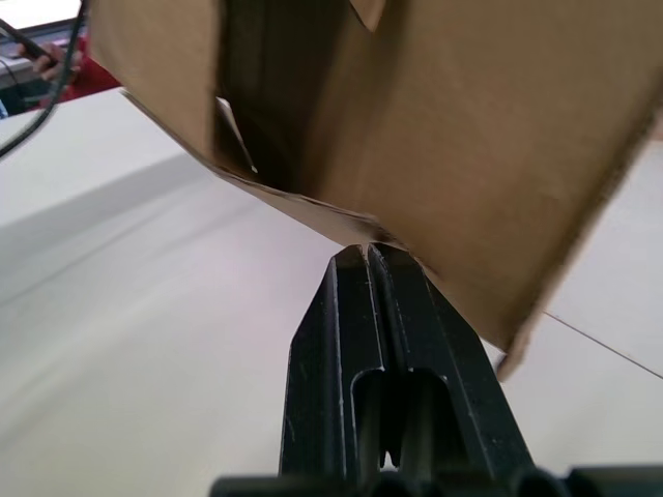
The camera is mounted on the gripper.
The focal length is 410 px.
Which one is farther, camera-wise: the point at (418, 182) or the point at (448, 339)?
the point at (418, 182)
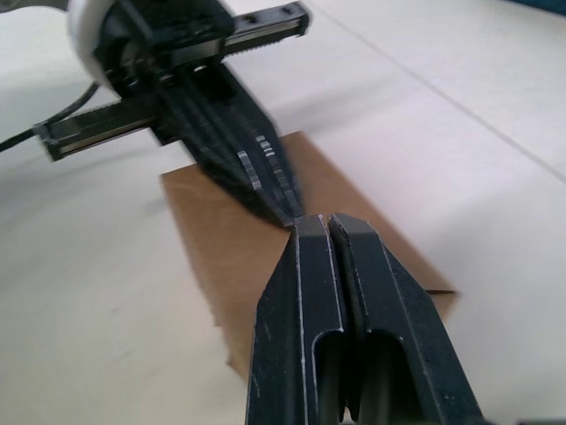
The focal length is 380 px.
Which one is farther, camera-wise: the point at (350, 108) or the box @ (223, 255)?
the point at (350, 108)
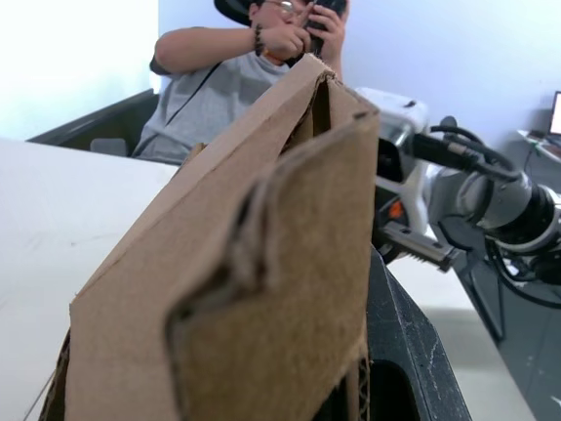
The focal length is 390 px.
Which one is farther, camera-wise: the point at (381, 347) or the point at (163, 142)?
the point at (163, 142)
